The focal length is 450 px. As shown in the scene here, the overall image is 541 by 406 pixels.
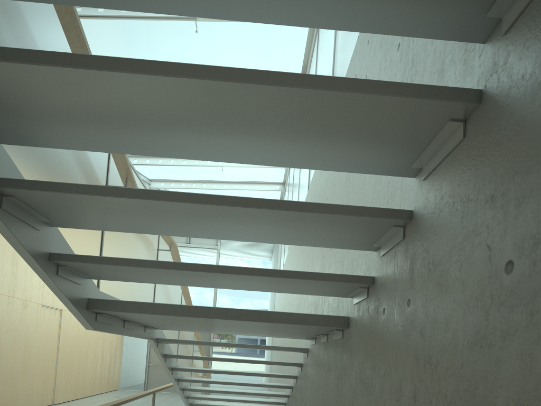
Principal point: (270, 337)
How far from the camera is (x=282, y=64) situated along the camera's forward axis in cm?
743

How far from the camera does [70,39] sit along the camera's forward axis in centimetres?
197

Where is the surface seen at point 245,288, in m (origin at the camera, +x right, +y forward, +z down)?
(-0.14, 2.51, -0.27)

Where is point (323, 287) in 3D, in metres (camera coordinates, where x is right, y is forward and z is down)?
(0.27, 2.28, -0.25)

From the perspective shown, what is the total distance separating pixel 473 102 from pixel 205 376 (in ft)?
27.1

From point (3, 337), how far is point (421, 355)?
7.73 meters

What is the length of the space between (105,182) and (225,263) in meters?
11.8

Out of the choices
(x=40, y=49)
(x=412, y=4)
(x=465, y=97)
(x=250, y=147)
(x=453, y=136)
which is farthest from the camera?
(x=40, y=49)

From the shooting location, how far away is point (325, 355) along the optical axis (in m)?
3.42

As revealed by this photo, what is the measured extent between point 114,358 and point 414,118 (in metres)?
13.2

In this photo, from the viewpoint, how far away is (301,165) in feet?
5.25

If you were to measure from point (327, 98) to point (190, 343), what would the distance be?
11.3 feet

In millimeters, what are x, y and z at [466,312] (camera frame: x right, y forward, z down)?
(507, 1159, -65)

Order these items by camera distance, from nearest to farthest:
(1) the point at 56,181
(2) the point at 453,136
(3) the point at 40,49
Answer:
1. (2) the point at 453,136
2. (3) the point at 40,49
3. (1) the point at 56,181

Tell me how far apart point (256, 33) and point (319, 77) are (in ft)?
22.2

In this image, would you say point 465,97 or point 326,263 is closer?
point 465,97

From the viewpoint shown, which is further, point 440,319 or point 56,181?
point 56,181

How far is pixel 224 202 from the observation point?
1.61 m

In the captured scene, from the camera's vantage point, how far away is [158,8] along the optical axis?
1.12 metres

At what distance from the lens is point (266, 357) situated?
47.3ft

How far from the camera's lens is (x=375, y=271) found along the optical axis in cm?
210

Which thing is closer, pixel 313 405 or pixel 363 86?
pixel 363 86

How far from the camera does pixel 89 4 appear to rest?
3.67 ft
